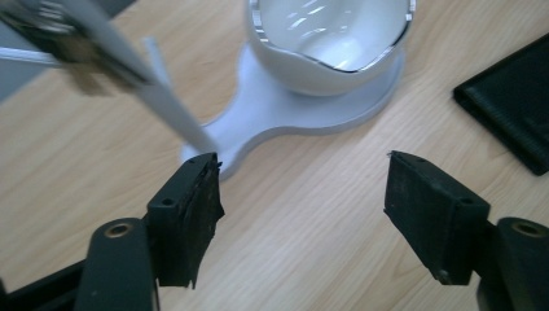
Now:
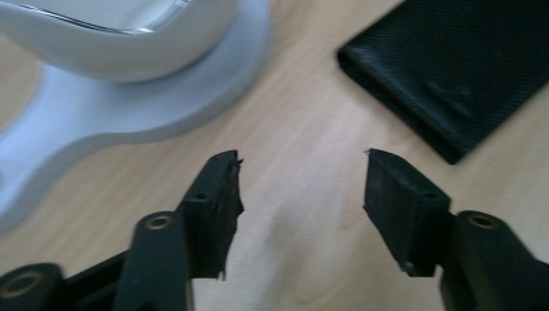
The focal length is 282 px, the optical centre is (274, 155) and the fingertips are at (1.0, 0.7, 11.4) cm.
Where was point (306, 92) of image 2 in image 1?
[427, 114]
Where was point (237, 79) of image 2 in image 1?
[382, 101]
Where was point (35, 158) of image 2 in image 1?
[243, 136]
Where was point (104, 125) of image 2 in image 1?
[287, 119]
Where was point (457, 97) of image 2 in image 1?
[547, 131]
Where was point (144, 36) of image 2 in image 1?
[350, 74]
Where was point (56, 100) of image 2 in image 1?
[251, 97]
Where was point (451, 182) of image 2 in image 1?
[534, 188]
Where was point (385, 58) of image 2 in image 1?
[492, 98]
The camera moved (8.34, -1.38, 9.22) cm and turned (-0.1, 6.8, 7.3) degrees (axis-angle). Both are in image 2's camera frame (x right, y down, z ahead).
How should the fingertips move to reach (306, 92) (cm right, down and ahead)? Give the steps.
Same point in image 1: (427, 114)
Lens distortion: small
With the camera's turn undone = (427, 114) rotated by (0.1, -6.8, -7.3) degrees = (380, 100)
Disparity in x = 380 - 306 = 74 px
Pixels from centre = 380 - 274 = 106 px
Depth = (focal length × move right - pixels from centre × move ahead) / disparity = (282 × 8.34 - 106 × 9.22) / 74 = (2351.88 - 977.32) / 74 = 1374.56 / 74 = 18.6 cm
Right of the camera = (x - centre x) × depth / focal length = (306 - 274) × 18.6 / 282 = 2.1 cm
Down from the camera = (y - centre y) × depth / focal length = (92 - 155) × 18.6 / 282 = -4.2 cm
Offset = (right, down, depth) - fingertips = (2.1, -4.2, 18.6) - (1.0, 0.7, 11.4) = (1.1, -4.9, 7.2) cm
Is that point where the fingertips would close? no
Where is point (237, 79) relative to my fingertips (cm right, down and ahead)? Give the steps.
Same point in image 1: (382, 101)
Lens distortion: small
With the camera's turn undone = (382, 101) rotated by (0.1, -6.8, -7.3) degrees = (338, 92)
Disparity in x = 338 - 237 = 101 px
Pixels from centre = 338 - 274 = 64 px
Depth = (focal length × move right - pixels from centre × move ahead) / disparity = (282 × 8.34 - 64 × 9.22) / 101 = (2351.88 - 590.08) / 101 = 1761.8 / 101 = 17.4 cm
Right of the camera = (x - centre x) × depth / focal length = (237 - 274) × 17.4 / 282 = -2.3 cm
Down from the camera = (y - centre y) × depth / focal length = (79 - 155) × 17.4 / 282 = -4.7 cm
Offset = (right, down, depth) - fingertips = (-2.3, -4.7, 17.4) - (1.0, 0.7, 11.4) = (-3.3, -5.4, 6.0) cm
Is that point where the fingertips would close? no
